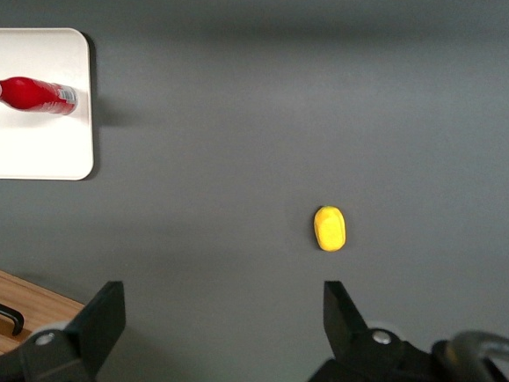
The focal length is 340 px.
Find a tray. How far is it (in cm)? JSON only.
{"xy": [3, 142], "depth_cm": 62.1}
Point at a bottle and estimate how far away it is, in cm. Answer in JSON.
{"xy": [25, 93], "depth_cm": 47.7}
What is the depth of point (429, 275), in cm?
62.4
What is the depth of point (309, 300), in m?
0.639
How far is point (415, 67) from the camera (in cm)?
57.7
